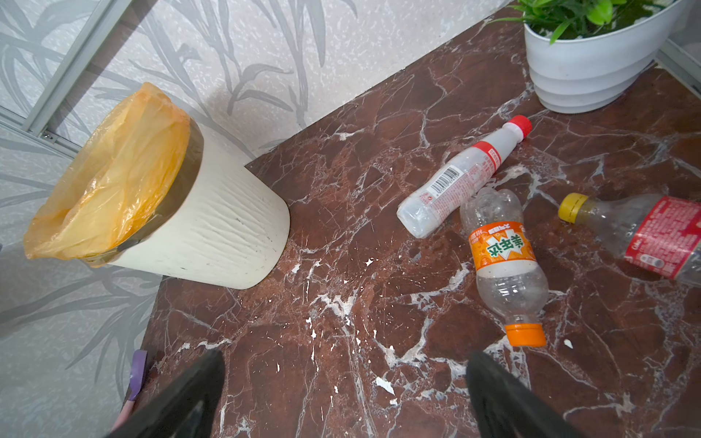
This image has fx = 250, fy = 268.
Estimate from the photo: is the orange-label bottle near (x=504, y=255) within 37 centimetres of the gripper's fingertips in a straight line? Answer yes or no. -> Yes
To back the gripper away from the flowerpot near (x=588, y=67) along the image's horizontal axis, should it move left or right? -> Left
Hey, can you tell whether the gripper is left or right of the red-cap bottle near (x=455, y=182) in this picture? -> Left
in the photo, does the orange-label bottle near (x=504, y=255) have to go down or up to get to the flowerpot near (x=588, y=67)? -> Up
The orange-label bottle near (x=504, y=255) remains still. In the picture, must the red-cap bottle near (x=455, y=182) travel down or up to get to it? -> Down
